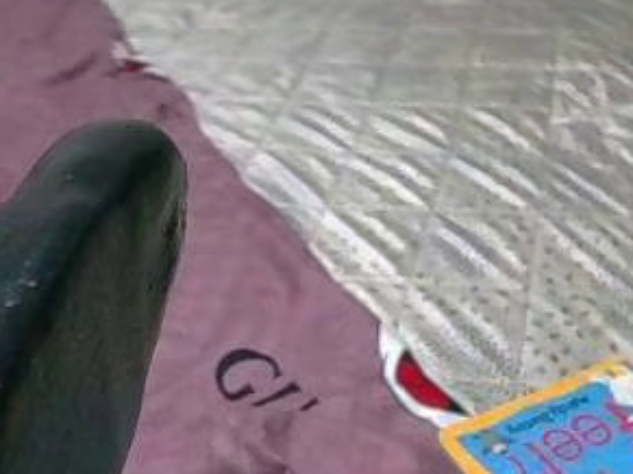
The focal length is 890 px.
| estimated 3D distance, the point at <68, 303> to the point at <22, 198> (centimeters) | 1.5 |
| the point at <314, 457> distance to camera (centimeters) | 52.5 |
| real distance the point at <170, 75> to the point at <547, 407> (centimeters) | 63.0 |
